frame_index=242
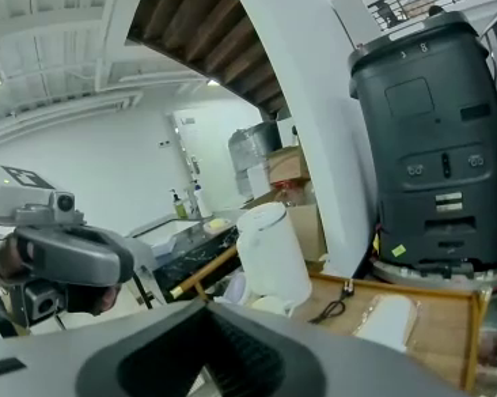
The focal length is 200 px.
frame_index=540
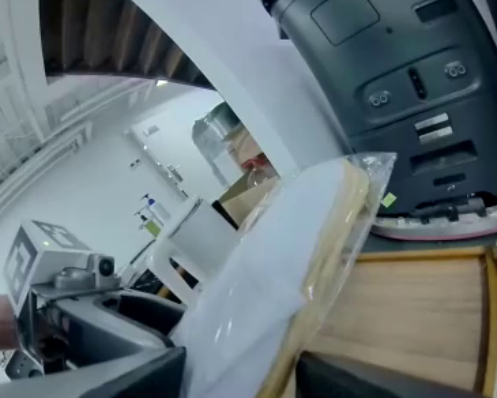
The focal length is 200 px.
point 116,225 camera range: 2.69 m.
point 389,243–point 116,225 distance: 3.18 m.
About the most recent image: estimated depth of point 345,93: 0.61 m.
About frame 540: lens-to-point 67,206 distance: 2.39 m.
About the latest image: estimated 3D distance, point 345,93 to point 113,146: 3.38 m.
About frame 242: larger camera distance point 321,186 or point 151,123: Point 151,123.
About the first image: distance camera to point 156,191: 3.04 m.
